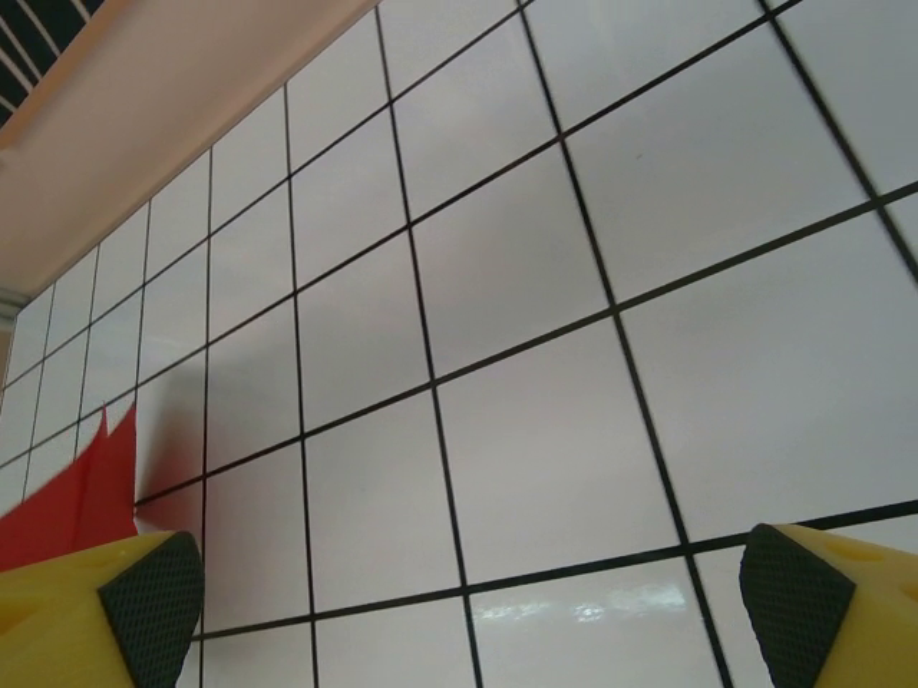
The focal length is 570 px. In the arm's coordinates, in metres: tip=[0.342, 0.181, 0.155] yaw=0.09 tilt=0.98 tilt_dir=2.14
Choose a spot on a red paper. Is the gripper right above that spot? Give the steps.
Red paper: at (58, 502)
Spot straight below the gripper: (699, 557)
Gap right in the image ≈ -0.304 m
Gap up in the image ≈ 0.032 m
Image right, in the arm's axes = (cos(yaw), sin(yaw)) = (cos(0.09), sin(0.09)) = (0.996, 0.090)
Image up, in the arm's axes = (-sin(yaw), cos(yaw)) = (-0.090, 0.996)
Move = gap right × image right + gap up × image up = -0.304 × (0.996, 0.090) + 0.032 × (-0.090, 0.996) = (-0.306, 0.005) m
New position = tip + move = (0.342, 0.181) + (-0.306, 0.005) = (0.036, 0.186) m
Distance to move = √((-0.306)² + 0.005²) = 0.306 m
Lined up (within 0.02 m)? 0.306 ≥ 0.02, so no
